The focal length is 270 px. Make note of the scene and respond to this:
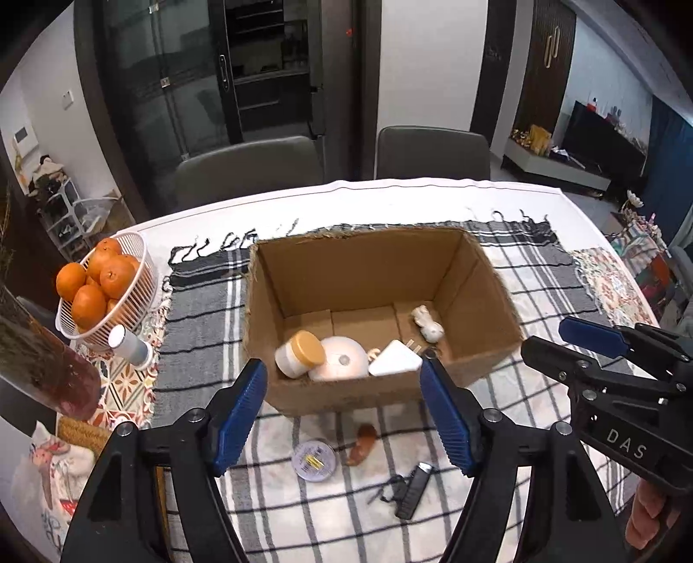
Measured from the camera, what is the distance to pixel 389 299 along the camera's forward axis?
36.8 centimetres

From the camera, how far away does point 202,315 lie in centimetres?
38.3

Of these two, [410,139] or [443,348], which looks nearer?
[443,348]

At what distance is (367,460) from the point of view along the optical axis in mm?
266

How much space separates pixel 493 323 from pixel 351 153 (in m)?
1.631

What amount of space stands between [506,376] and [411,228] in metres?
0.253

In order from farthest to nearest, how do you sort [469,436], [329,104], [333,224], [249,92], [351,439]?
[249,92], [329,104], [333,224], [351,439], [469,436]

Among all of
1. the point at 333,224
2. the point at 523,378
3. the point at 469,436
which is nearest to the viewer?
the point at 469,436

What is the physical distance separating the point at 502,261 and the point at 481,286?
0.257 metres

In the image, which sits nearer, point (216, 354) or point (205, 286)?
point (216, 354)

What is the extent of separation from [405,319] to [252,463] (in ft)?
0.907

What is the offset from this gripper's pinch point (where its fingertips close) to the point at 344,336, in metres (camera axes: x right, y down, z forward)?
(0.002, 0.016, 0.190)

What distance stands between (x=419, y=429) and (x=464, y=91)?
162.0cm

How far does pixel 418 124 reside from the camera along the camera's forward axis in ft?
4.025

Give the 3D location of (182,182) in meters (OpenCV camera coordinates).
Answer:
(-0.397, -0.278, 0.530)

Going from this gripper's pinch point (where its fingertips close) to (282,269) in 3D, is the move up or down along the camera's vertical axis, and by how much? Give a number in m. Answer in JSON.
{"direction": "up", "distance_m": 0.063}

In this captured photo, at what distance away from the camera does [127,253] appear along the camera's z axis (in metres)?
0.409

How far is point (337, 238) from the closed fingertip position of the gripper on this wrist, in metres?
0.162

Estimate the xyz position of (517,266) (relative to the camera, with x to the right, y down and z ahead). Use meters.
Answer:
(0.344, -0.055, 0.443)

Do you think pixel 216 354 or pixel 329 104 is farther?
pixel 329 104

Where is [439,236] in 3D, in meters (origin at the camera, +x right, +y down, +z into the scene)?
(0.107, -0.064, 0.277)

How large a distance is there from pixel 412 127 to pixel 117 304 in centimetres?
78.3

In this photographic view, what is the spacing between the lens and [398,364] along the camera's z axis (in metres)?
0.303

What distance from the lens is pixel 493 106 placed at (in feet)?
6.786

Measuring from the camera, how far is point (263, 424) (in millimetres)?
290

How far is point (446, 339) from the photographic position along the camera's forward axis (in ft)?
1.131

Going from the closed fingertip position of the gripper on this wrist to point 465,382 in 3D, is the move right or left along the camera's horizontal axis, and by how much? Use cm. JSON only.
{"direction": "right", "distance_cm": 13.0}
